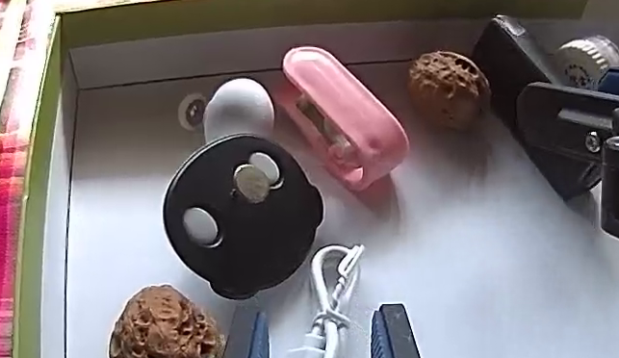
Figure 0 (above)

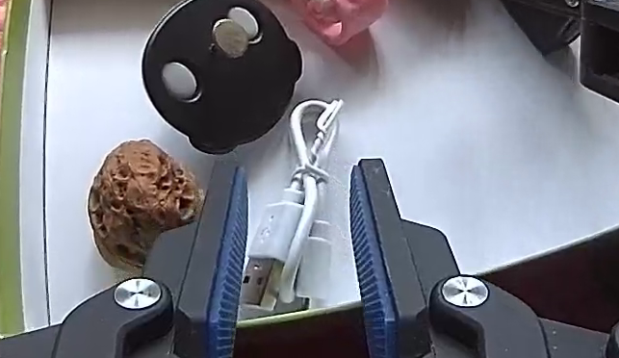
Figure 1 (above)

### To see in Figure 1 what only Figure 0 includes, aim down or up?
up

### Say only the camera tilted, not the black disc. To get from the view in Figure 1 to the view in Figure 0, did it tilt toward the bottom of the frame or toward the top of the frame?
toward the top of the frame

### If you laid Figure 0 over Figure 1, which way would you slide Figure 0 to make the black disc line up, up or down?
up

